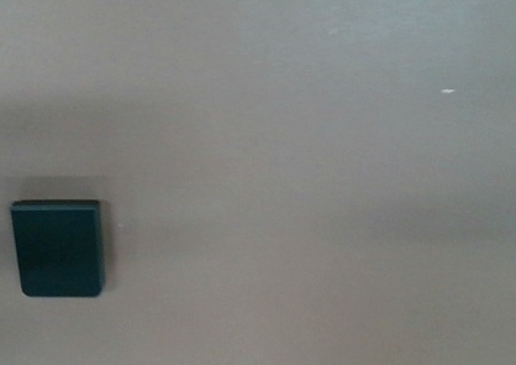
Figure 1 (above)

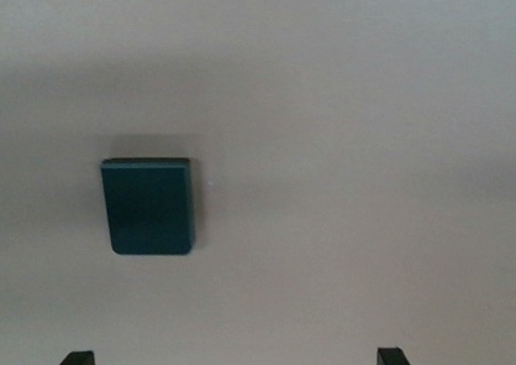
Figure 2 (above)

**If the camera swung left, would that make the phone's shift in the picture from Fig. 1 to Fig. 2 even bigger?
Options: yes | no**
yes

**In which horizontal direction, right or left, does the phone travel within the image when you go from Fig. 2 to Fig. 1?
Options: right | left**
left

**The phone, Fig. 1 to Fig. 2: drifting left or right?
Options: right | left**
right

